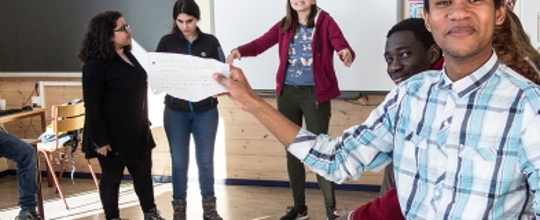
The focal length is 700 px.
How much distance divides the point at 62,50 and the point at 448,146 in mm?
4999

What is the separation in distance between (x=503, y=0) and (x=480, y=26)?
0.38 ft

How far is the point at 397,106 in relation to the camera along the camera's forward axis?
1.61 metres

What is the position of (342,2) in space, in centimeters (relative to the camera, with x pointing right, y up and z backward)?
(52, 77, -505)

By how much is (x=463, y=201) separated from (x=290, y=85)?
3.19m

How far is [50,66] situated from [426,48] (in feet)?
14.1

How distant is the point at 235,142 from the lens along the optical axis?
561 cm

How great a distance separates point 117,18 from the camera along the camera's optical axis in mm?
4100

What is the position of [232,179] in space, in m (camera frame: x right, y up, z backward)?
(-0.30, -0.56, -5.67)

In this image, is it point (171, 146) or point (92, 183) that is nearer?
point (171, 146)

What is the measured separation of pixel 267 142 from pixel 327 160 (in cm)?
385

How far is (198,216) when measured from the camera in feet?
15.6

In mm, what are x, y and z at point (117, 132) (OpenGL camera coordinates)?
(-874, -132, -4136)

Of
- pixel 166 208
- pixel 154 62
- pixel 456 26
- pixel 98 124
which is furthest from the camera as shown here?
pixel 166 208

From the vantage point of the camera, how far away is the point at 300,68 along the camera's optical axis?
4502mm

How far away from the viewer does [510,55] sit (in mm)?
2518

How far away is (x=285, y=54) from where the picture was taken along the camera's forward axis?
4.52 metres

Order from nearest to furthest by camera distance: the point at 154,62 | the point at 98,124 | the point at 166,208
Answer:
the point at 154,62 < the point at 98,124 < the point at 166,208

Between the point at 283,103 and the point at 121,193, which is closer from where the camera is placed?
the point at 283,103

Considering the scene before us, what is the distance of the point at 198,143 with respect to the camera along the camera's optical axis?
447cm

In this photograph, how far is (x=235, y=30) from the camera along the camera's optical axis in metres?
5.40

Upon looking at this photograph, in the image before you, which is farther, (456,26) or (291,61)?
(291,61)

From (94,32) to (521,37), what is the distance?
232cm
